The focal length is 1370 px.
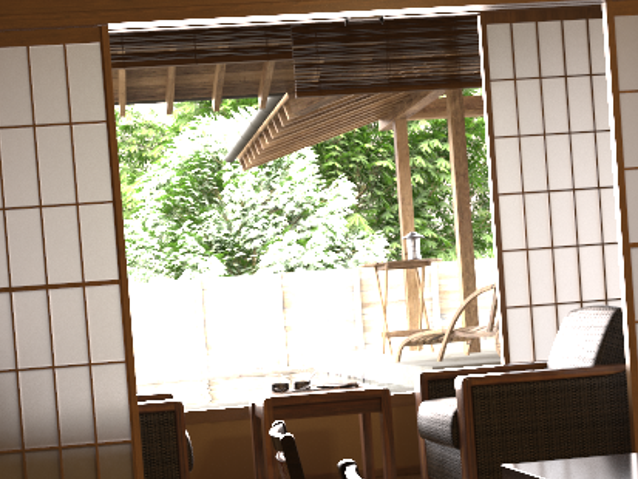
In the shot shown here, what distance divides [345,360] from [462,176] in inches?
70.8

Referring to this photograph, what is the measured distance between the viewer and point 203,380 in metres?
11.7

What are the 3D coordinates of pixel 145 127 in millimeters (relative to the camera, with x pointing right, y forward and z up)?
(-3036, 24170, 1947)

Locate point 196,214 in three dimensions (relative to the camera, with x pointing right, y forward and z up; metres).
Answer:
(-1.56, 17.49, 0.32)

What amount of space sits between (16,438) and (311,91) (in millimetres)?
2642

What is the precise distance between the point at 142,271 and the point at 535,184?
682cm

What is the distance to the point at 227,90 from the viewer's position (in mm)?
8519

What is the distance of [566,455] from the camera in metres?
5.59

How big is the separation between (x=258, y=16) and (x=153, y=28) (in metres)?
1.73

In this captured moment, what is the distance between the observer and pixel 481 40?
7049 millimetres

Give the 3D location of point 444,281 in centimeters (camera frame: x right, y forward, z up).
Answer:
(120, 1320, -41)

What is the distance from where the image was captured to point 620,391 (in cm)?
564

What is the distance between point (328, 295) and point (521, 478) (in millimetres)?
9337

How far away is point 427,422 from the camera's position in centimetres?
603

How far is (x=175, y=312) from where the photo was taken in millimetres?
12770

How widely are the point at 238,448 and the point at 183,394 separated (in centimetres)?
290

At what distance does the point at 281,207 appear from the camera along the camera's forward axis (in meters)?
18.8

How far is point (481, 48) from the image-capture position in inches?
278
